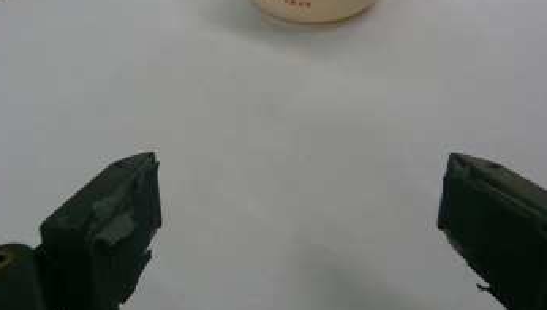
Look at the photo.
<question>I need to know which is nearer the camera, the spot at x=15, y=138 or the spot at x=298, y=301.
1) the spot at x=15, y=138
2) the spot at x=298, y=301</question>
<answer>2</answer>
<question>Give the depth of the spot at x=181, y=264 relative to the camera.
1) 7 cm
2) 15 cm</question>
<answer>2</answer>
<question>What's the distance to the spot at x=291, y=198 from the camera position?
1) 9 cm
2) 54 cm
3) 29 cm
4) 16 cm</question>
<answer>4</answer>
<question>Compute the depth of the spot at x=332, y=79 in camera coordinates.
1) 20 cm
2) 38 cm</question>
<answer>1</answer>
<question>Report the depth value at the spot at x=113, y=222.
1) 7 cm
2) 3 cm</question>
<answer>1</answer>
